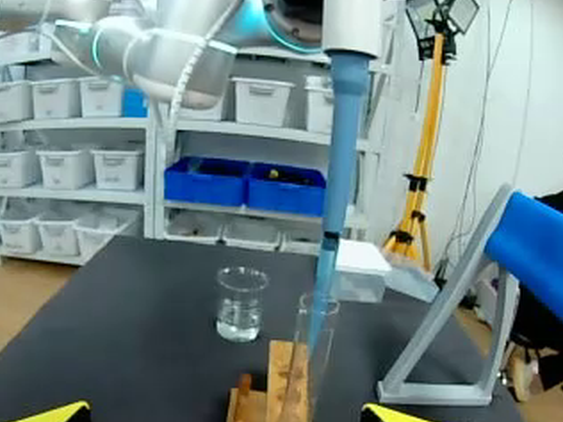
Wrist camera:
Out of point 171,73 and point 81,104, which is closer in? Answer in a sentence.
Point 171,73 is nearer.

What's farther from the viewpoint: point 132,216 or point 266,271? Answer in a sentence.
That would be point 132,216.

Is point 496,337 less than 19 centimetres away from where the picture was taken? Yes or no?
No

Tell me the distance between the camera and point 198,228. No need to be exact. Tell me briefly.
Estimated at 212 centimetres.

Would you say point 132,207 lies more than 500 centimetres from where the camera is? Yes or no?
No

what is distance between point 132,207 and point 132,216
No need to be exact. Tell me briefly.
Around 12 centimetres, point to point.

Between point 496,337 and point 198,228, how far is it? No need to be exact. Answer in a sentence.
That's roughly 189 centimetres.

